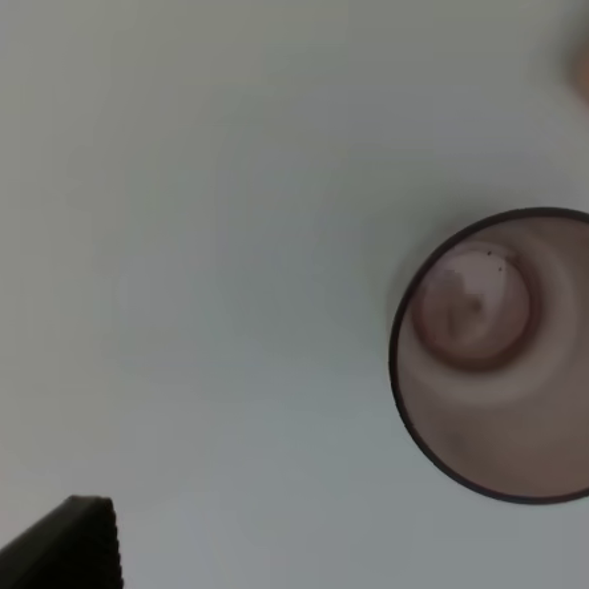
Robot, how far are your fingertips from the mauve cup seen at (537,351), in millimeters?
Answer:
The mauve cup seen at (537,351) sits 166 mm from the gripper's fingertips.
